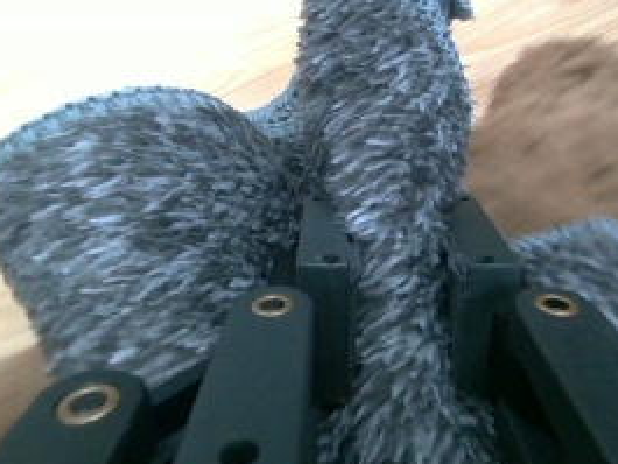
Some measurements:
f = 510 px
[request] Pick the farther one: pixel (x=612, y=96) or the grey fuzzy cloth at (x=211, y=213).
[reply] Pixel (x=612, y=96).
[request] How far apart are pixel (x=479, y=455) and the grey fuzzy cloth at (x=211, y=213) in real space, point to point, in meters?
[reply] 0.071 m.
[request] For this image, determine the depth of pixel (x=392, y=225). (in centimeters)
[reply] 9.2 cm.
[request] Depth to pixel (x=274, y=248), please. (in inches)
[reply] 4.5 in.
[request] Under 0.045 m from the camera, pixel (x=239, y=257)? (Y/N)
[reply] N.
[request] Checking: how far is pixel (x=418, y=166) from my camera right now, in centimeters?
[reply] 9.5 cm.
